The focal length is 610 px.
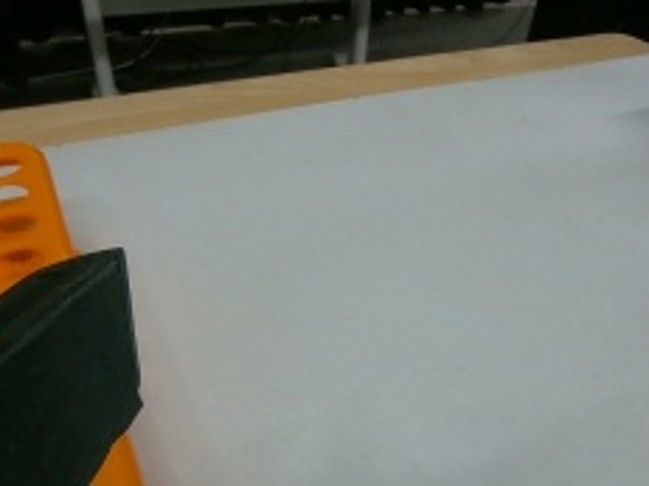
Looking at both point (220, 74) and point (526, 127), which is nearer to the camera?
point (526, 127)

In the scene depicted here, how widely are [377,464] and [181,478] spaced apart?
67 mm

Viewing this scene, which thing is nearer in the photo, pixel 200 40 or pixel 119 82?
pixel 119 82

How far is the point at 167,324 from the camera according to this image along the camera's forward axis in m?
0.265

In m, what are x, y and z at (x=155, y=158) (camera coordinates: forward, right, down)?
(0.368, -0.098, -0.049)

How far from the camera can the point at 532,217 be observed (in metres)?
0.338

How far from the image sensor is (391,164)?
1.234 feet

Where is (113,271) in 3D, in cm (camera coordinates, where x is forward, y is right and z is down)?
(8.1, -2.7, 0.4)

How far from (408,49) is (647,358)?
83.16 inches

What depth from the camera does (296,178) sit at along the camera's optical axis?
359 mm

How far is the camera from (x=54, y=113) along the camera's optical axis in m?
0.444

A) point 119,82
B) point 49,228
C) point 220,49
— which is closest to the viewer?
point 49,228

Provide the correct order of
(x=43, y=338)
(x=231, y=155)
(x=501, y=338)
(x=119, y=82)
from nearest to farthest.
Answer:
(x=43, y=338) < (x=501, y=338) < (x=231, y=155) < (x=119, y=82)

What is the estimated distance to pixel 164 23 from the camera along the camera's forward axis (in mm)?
2085

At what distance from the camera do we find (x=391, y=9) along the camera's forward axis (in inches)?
94.28

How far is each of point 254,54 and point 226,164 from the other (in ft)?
5.920

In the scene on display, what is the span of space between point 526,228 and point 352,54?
1.683 m

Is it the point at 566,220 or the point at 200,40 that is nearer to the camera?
the point at 566,220

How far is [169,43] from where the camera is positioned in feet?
6.833

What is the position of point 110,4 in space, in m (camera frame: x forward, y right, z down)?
(1.605, -0.539, -0.607)

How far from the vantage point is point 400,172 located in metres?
0.369

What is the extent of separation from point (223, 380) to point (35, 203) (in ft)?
0.331

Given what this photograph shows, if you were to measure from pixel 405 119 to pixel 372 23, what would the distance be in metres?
2.121
